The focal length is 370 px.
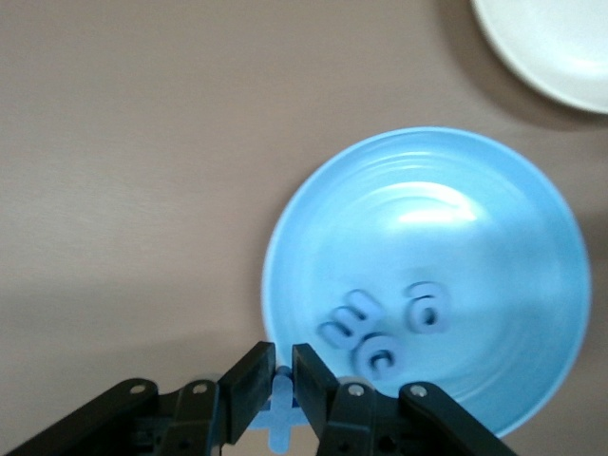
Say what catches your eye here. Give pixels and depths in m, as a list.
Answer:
- blue cross-shaped letter (282, 416): 0.137 m
- blue plate (494, 218): 0.237 m

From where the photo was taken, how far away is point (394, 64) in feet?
0.798

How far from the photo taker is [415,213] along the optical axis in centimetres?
23.8

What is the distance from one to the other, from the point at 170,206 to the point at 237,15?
132 millimetres

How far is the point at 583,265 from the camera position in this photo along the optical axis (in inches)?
8.64

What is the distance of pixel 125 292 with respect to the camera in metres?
0.240

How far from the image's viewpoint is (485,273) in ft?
0.783

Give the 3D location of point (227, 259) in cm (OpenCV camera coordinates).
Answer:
(-5.2, 1.8, 24.2)

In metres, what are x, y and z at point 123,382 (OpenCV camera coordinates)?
(-0.053, 0.043, 0.105)

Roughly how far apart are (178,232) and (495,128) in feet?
0.729

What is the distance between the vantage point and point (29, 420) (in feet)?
0.784

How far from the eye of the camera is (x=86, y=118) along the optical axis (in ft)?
0.779

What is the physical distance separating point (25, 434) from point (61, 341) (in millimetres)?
64

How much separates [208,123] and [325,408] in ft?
0.635

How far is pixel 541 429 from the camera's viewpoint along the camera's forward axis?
0.249 m
